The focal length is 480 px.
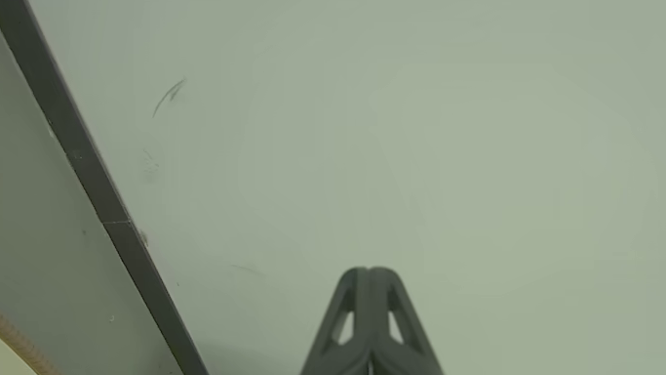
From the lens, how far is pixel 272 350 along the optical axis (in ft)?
2.366

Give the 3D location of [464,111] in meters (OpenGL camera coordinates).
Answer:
(0.136, 0.078, -0.486)

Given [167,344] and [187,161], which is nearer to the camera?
[187,161]

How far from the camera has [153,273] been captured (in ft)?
2.232

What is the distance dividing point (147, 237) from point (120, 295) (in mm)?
90

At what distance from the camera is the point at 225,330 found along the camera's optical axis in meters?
0.717

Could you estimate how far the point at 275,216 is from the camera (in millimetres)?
598

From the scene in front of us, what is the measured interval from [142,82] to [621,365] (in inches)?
27.75

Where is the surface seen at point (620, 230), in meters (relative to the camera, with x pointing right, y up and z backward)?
(0.329, -0.050, -0.511)

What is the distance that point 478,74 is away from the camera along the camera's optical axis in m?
0.465

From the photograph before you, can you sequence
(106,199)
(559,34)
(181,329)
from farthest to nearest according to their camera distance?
(181,329) → (106,199) → (559,34)

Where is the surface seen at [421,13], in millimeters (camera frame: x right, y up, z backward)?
(84, 163, -449)

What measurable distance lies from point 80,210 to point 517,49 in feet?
1.777

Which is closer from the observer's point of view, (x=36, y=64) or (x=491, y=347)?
(x=36, y=64)

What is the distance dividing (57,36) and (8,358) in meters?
0.339

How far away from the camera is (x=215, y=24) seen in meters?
0.495

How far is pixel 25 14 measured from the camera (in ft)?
1.713

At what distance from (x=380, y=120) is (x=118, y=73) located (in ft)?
0.956

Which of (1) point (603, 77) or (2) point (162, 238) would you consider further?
(2) point (162, 238)

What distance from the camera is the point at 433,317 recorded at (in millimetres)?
624

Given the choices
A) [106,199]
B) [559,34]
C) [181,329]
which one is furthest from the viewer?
[181,329]

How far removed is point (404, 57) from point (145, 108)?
297 mm

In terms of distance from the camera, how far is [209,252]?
64.6 cm
